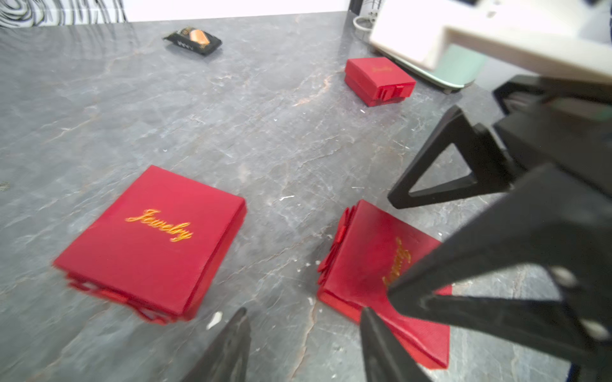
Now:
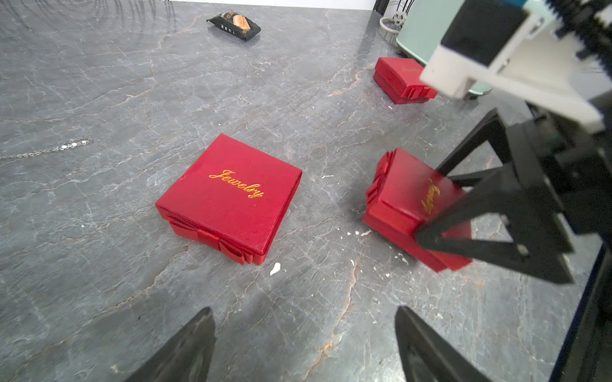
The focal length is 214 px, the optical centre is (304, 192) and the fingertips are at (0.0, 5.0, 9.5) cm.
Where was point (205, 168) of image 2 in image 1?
[123, 210]
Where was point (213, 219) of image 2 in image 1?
[122, 275]
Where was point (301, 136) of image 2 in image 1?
[259, 153]
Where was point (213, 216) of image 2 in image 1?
[122, 272]
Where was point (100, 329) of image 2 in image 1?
out of view
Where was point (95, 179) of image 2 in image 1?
[7, 231]
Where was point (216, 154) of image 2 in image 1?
[139, 191]
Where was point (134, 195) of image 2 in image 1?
[52, 246]
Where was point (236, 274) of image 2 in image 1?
[165, 333]
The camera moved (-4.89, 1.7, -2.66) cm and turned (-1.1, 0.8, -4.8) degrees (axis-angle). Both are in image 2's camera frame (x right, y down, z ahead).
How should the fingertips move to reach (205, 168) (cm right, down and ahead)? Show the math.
Match in image 1: (123, 210)
Lens distortion: small
Corrected for the turn = (123, 210) rotated by (1.1, -0.8, 4.8) degrees = (117, 191)
Parallax in x = 117 - 205 = -88 px
Pixels from centre = 117 - 304 = -187 px
Depth = (focal length * move right - pixels from centre * move ahead) / parallax = (214 * (-4.89) - (-187) * (-2.66)) / (-88) = (-1046.46 - 497.42) / (-88) = -1543.88 / (-88) = 17.5 cm
Right of the camera = (x - centre x) * depth / focal length = (205 - 304) * 17.5 / 214 = -8.1 cm
Down from the camera = (y - centre y) * depth / focal length = (168 - 192) * 17.5 / 214 = -2.0 cm
Offset = (right, down, depth) - fingertips = (-8.1, -2.0, 17.5) - (0.0, 5.0, 9.5) = (-8.1, -7.0, 8.0) cm
Is that point where the fingertips would close? no
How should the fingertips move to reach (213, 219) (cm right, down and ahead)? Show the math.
Match in image 1: (122, 275)
Lens distortion: small
Corrected for the turn = (122, 275) rotated by (1.1, -0.8, 4.8) degrees = (112, 256)
Parallax in x = 112 - 213 = -101 px
Pixels from centre = 112 - 304 = -192 px
Depth = (focal length * move right - pixels from centre * move ahead) / parallax = (214 * (-4.89) - (-192) * (-2.66)) / (-101) = (-1046.46 - 510.72) / (-101) = -1557.18 / (-101) = 15.4 cm
Right of the camera ≈ -6.5 cm
Down from the camera ≈ 1.8 cm
Offset = (right, down, depth) - fingertips = (-6.5, 1.8, 15.4) - (0.0, 5.0, 9.5) = (-6.5, -3.2, 5.9) cm
Is that point where the fingertips would close? no
